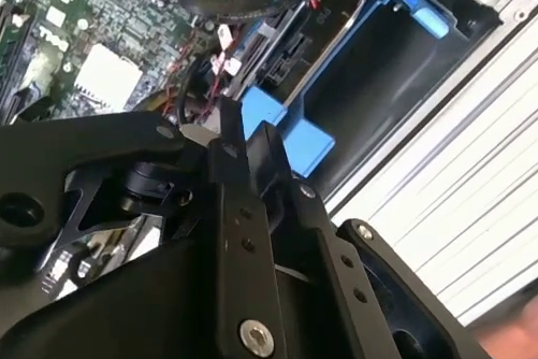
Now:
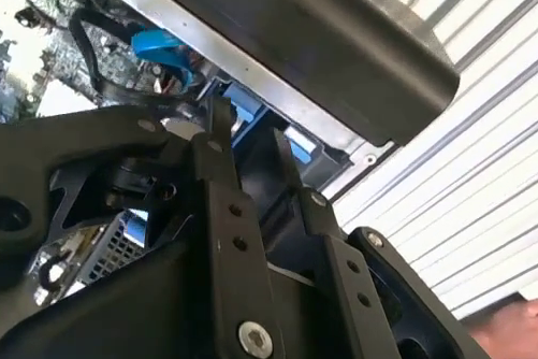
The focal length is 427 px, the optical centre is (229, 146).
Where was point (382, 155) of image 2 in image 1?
[535, 8]
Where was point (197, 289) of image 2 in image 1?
on the gripper
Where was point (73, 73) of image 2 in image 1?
[117, 36]
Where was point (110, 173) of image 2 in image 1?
on the gripper
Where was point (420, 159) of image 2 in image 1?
[473, 113]
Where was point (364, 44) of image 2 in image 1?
out of view
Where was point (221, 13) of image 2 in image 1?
out of view
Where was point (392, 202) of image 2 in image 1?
[444, 164]
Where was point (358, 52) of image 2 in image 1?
out of view
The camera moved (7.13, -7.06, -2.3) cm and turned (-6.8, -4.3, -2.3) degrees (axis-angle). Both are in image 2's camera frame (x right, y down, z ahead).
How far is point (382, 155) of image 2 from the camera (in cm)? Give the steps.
In image 1: (535, 8)
Lens distortion: small
With the camera's turn undone = (535, 8) rotated by (6.8, 4.3, 2.3) degrees = (610, -47)
Disparity in x = 610 - 382 = 228 px
Pixels from centre = 610 - 229 = 381 px
Depth = (focal length * move right - pixels from centre * move ahead) / disparity = (427 * 7.13 - 381 * (-2.3)) / 228 = (3044.51 - (-876.3)) / 228 = 3920.81 / 228 = 17.2 cm
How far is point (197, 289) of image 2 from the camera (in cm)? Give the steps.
In image 1: it moves with the camera, so can't triangulate
Depth ≈ 7.6 cm
